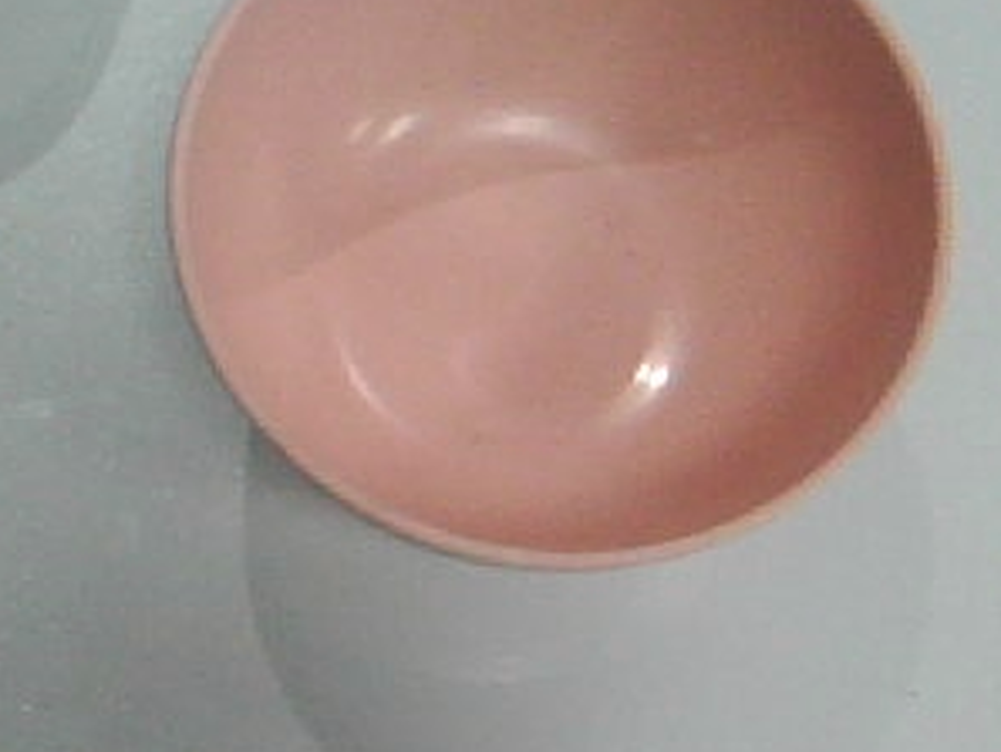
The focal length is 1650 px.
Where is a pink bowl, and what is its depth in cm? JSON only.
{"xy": [561, 180], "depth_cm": 33.5}
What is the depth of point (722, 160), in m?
0.328
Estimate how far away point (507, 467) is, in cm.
32.7
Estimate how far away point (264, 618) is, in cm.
32.5
